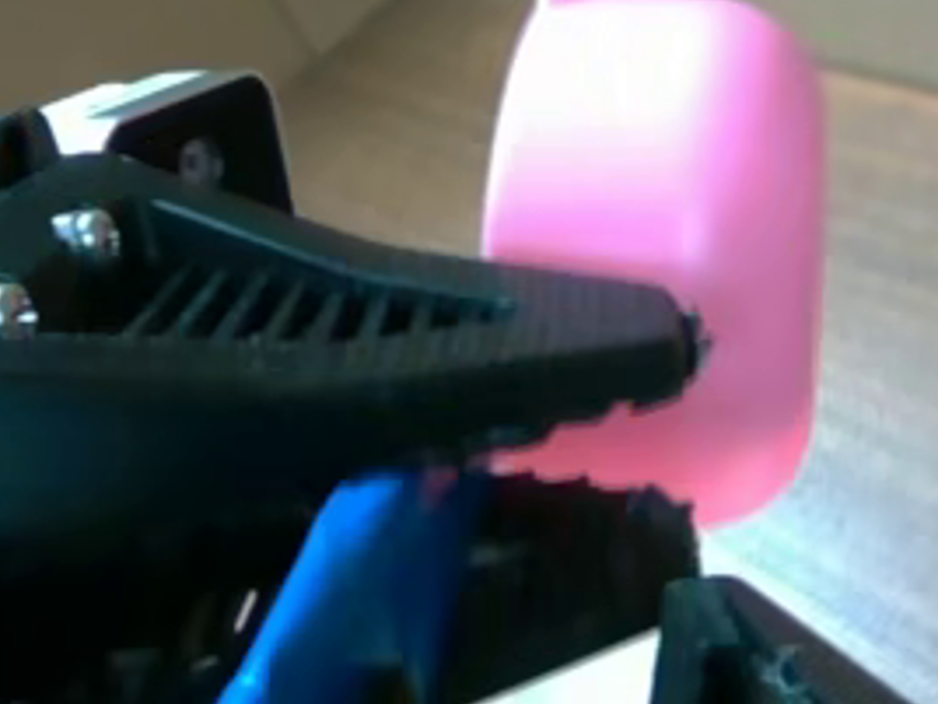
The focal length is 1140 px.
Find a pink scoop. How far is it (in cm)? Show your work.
Location: (652, 176)
Endpoints: (483, 238), (821, 261)
Span in the image = sqrt((821 - 483)^2 + (261 - 238)^2) = 339 px
True span: about 3.8 cm
Depth = focal length * true span / span in the image = 1140 * 3.8 / 339 = 12.8 cm
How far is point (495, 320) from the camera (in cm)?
11.0
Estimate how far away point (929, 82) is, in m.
0.54
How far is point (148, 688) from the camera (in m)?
0.11
